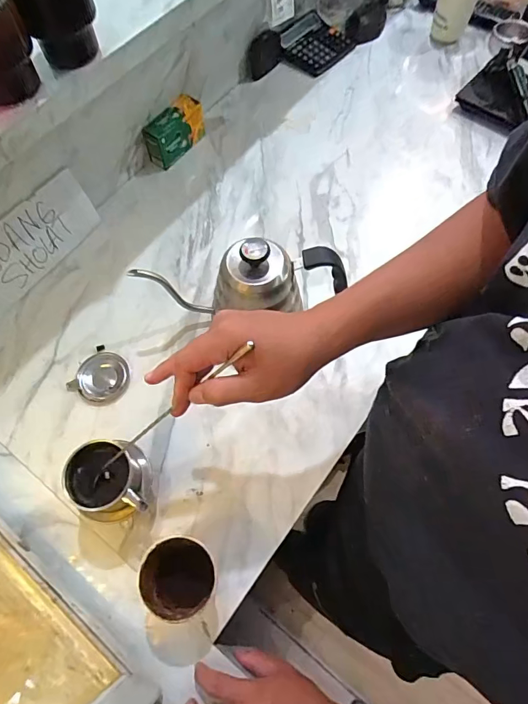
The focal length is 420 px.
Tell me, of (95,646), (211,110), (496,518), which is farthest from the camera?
(211,110)

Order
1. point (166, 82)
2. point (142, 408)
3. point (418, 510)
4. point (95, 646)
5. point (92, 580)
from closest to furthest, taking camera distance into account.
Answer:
point (418, 510)
point (95, 646)
point (92, 580)
point (142, 408)
point (166, 82)

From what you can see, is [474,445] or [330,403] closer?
[474,445]

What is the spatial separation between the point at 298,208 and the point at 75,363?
0.439m

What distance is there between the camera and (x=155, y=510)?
51.8cm

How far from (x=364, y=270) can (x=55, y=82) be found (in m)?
0.480

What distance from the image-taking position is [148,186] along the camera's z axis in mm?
770

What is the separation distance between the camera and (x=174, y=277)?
0.668 meters

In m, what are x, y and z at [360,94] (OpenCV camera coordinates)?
(0.186, -0.498, 0.847)

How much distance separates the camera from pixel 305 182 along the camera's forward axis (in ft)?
2.457

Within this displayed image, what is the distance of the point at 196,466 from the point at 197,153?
571mm

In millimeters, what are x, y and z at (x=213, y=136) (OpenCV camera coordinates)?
(-98, -412, 822)

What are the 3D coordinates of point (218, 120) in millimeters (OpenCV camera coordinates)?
(-91, -452, 842)

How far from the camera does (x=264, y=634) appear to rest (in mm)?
1071

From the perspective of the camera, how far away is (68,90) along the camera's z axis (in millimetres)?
502

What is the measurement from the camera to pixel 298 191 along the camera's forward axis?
742mm

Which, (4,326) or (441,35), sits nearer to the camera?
(4,326)

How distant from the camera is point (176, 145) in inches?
29.85

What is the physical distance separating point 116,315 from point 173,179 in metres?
0.305

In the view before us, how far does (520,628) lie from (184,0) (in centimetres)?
71.2

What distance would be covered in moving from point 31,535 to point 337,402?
0.430 metres

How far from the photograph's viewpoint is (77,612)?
1.413ft

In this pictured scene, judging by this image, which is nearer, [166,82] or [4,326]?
[4,326]
